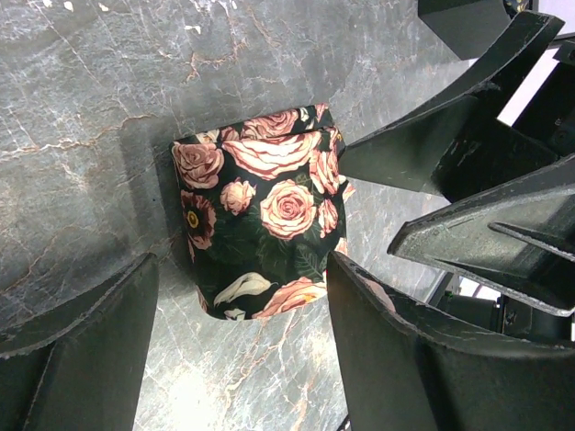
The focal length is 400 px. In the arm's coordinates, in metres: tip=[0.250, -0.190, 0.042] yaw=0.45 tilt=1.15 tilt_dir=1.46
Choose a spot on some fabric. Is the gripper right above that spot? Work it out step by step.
Fabric: at (264, 189)
Spot straight below the gripper: (240, 261)
Gap right in the image ≈ 0.000 m
Gap up in the image ≈ 0.027 m
Image right, in the arm's axes = (cos(yaw), sin(yaw)) = (cos(0.45), sin(0.45)) = (0.900, 0.435)
Image up, in the arm's axes = (-sin(yaw), cos(yaw)) = (-0.435, 0.900)
Move = gap right × image right + gap up × image up = 0.000 × (0.900, 0.435) + 0.027 × (-0.435, 0.900) = (-0.012, 0.024) m
New position = tip + move = (0.250, -0.190) + (-0.012, 0.024) = (0.238, -0.166) m
Length of the move = √((-0.012)² + 0.024²) = 0.027 m
Lined up (within 0.02 m)? 0.027 ≥ 0.02, so no
